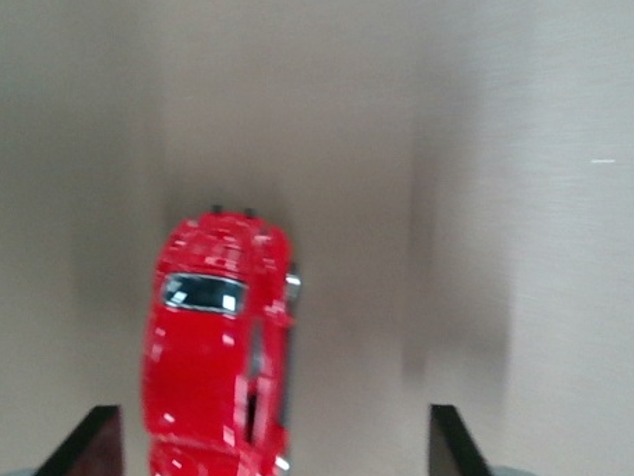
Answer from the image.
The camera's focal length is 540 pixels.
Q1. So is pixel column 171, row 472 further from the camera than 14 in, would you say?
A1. no

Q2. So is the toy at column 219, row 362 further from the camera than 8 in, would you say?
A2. no

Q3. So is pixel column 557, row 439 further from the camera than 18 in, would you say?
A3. no

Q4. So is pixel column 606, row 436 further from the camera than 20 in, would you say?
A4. no

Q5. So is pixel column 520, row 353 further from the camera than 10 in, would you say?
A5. no

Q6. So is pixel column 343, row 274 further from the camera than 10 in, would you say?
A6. no

